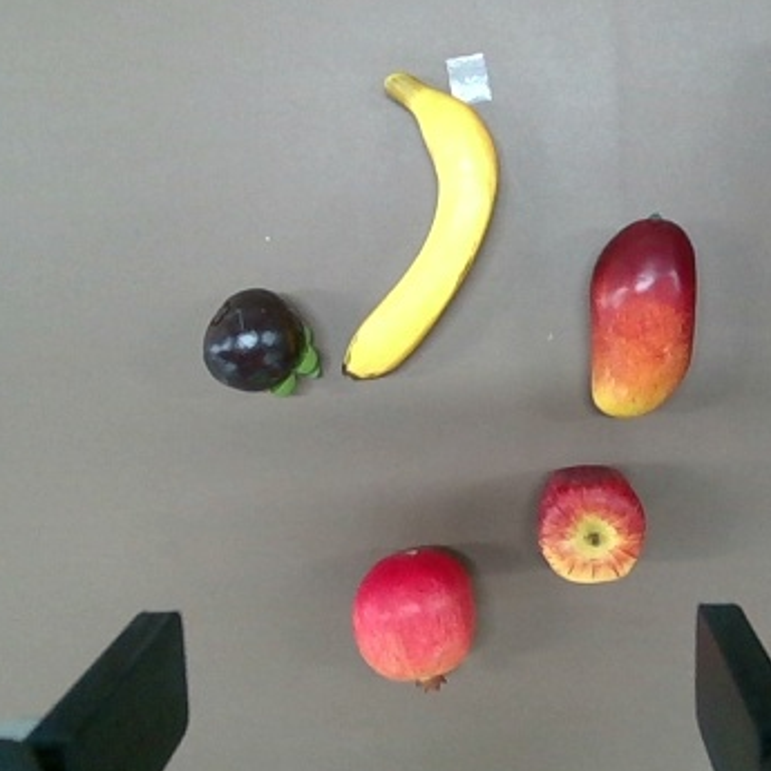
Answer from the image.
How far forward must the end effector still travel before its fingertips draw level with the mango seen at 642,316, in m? 0.338 metres
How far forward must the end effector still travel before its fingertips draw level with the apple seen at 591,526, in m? 0.336 metres
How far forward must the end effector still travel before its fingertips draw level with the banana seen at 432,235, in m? 0.372 metres
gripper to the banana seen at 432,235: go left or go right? left
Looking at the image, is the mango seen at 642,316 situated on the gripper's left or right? right
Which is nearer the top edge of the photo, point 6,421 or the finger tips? point 6,421
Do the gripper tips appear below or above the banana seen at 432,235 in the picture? below
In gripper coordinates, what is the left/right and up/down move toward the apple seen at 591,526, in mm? 63 millimetres right, then 100 millimetres down
